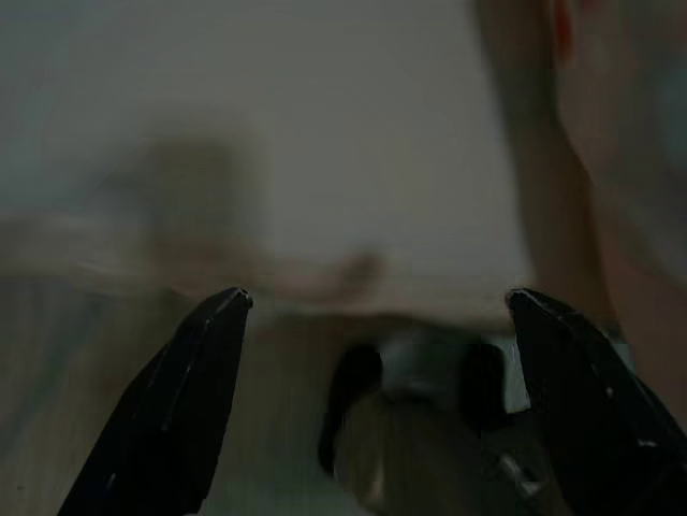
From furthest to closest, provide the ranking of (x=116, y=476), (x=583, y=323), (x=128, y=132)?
(x=128, y=132) → (x=583, y=323) → (x=116, y=476)

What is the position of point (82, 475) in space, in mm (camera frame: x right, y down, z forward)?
(-38, 31, 61)

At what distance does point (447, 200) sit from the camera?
20.6 cm

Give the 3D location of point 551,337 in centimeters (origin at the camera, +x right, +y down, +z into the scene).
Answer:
(4.2, 1.7, 9.0)

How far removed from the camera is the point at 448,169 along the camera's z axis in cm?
20.6

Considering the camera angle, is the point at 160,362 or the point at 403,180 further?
the point at 403,180

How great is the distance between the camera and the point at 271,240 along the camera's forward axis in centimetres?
20.3

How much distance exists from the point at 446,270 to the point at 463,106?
7.8 cm

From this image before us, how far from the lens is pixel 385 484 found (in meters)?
0.29

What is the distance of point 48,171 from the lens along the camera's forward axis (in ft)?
0.59

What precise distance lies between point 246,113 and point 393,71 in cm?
7.1

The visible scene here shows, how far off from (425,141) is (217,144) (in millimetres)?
95

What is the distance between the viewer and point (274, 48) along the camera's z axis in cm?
19.4

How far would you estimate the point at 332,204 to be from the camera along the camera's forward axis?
198mm

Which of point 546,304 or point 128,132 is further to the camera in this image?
point 128,132

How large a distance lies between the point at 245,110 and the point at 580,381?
16.6 cm

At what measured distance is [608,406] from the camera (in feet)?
0.23

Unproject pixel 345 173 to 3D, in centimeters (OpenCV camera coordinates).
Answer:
(-0.1, -3.8, 19.9)

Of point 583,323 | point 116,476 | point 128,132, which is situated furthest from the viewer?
point 128,132

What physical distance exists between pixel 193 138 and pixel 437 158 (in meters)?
0.11

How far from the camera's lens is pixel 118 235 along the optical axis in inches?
8.15

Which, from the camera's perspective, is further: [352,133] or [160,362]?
[352,133]
